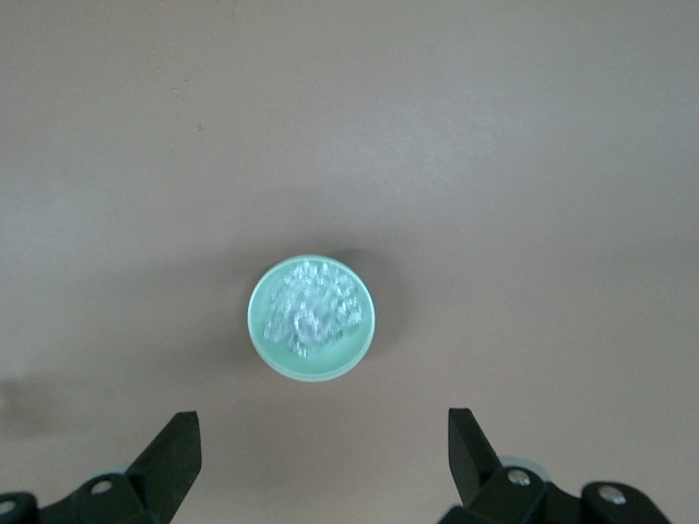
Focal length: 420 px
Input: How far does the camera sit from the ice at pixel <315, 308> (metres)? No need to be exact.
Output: Approximately 0.47 m
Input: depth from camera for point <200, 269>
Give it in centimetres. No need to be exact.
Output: Approximately 49 cm
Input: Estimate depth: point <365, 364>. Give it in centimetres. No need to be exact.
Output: Approximately 51 cm
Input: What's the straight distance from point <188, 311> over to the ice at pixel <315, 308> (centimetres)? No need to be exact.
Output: Approximately 16 cm
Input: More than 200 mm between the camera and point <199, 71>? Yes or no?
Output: Yes
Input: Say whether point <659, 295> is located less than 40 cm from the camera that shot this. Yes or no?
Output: No
